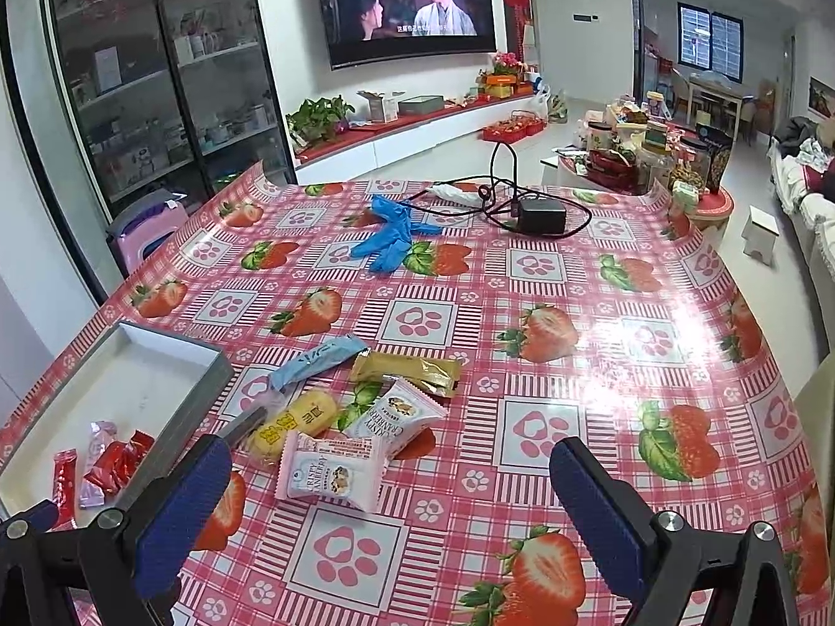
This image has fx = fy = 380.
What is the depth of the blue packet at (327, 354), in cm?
36.1
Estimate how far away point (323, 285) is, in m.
0.461
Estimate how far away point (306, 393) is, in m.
0.323
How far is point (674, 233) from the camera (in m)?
0.437
